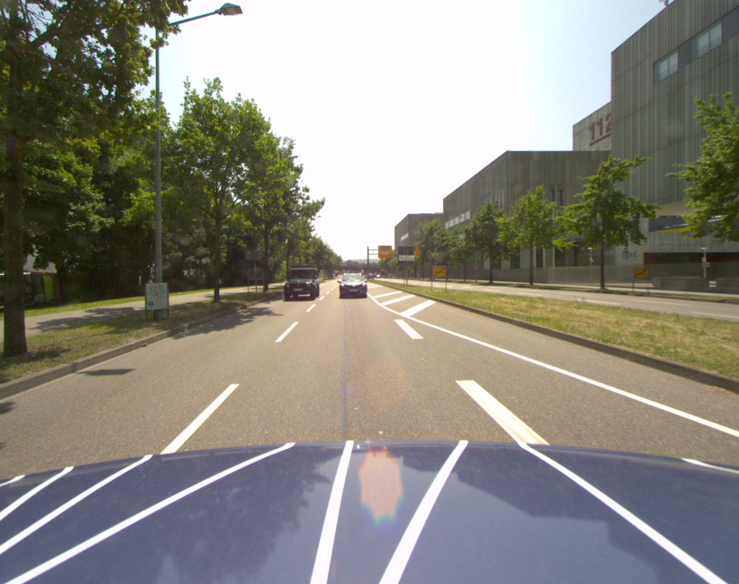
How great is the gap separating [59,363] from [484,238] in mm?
44947

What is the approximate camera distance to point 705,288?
26.9m

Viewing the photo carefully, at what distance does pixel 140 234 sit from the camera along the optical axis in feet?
72.0

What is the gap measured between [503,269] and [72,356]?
196 feet

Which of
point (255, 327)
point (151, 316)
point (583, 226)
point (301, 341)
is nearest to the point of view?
point (301, 341)

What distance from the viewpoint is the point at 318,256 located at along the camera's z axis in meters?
65.2

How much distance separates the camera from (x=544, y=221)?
33847mm

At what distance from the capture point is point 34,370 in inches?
215

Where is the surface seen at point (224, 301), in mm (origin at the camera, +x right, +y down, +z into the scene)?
(-8059, 490, 18163)

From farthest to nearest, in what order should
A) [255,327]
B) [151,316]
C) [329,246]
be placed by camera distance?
[329,246], [151,316], [255,327]

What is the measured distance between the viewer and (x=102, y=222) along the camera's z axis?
16.3 meters

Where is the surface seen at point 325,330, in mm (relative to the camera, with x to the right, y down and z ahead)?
(-1335, 1104, 9767)

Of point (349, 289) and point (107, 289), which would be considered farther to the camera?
point (107, 289)

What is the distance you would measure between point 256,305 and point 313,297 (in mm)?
3528

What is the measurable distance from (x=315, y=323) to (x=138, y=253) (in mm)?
21689

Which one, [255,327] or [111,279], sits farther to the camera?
[111,279]

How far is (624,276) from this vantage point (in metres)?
33.8

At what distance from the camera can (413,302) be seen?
18.1 metres

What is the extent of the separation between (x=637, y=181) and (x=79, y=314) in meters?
42.1

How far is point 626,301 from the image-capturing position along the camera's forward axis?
19.1m

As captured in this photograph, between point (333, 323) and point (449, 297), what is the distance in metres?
7.95

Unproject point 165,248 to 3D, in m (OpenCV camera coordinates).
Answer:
(-17.34, -3.71, 27.32)

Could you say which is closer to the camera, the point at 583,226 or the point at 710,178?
the point at 710,178
